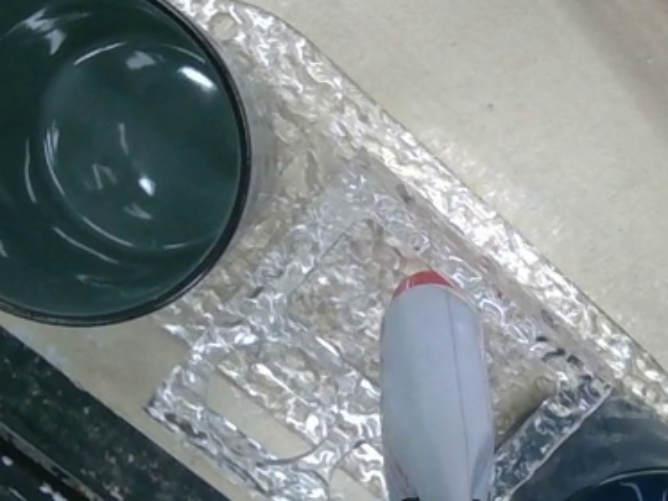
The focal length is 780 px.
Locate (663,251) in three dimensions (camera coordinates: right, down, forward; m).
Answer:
(0.131, 0.000, 0.294)

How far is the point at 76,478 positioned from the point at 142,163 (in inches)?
5.32

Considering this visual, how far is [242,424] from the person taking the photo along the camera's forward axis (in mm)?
227

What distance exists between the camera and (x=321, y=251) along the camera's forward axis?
8.52 inches

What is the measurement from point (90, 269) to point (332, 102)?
10.4 centimetres

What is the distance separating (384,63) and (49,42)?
0.109 meters

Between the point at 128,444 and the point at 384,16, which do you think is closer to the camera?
the point at 384,16

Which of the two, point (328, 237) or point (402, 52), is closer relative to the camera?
point (328, 237)

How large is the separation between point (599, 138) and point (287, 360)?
5.96 inches

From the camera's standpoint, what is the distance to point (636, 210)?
29.3cm

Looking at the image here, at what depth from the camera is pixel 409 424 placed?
0.513 feet

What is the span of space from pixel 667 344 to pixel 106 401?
22.5cm

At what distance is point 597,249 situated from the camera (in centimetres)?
29.6

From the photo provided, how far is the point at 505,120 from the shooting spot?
0.291 meters

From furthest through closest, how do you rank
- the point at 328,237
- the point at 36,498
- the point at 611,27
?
1. the point at 36,498
2. the point at 611,27
3. the point at 328,237

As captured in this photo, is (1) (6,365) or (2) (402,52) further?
(1) (6,365)

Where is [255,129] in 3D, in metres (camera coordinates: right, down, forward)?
(-0.020, -0.032, 0.216)

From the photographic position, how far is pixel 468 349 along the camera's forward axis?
18.1cm

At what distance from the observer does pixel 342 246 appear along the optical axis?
21.5 centimetres

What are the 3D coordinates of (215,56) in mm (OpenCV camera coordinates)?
(-28, -48, 204)

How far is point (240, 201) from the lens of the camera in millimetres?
208

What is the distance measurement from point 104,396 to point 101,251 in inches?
2.76

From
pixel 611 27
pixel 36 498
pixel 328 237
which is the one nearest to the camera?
pixel 328 237
